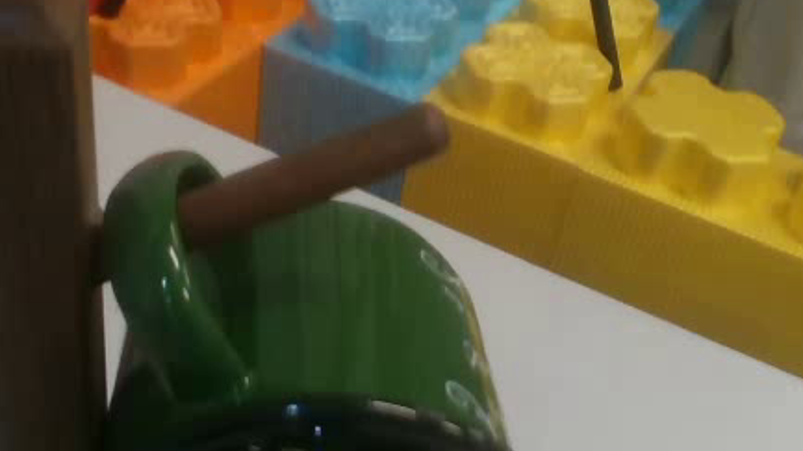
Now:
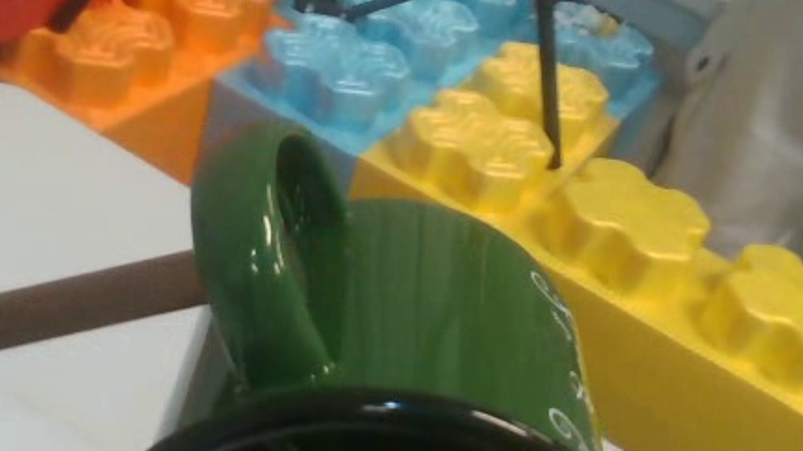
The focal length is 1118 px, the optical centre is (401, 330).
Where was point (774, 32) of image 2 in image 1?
out of view
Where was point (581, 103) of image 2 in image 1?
[633, 19]
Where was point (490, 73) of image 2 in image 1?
[537, 2]
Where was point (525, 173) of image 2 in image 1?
[588, 96]
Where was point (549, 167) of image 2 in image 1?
[611, 88]
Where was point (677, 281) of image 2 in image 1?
[759, 183]
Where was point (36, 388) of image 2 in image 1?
hidden
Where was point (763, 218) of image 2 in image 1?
out of view
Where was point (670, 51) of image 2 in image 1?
out of view
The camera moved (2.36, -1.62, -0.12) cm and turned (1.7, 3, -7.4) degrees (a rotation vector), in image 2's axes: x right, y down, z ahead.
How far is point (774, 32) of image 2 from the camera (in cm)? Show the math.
Same point in image 1: out of view, so can't triangulate
Depth by eye ≈ 99.9 cm
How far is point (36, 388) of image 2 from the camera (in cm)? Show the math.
Same point in image 1: hidden, so can't triangulate
Depth by eye ≈ 54.2 cm
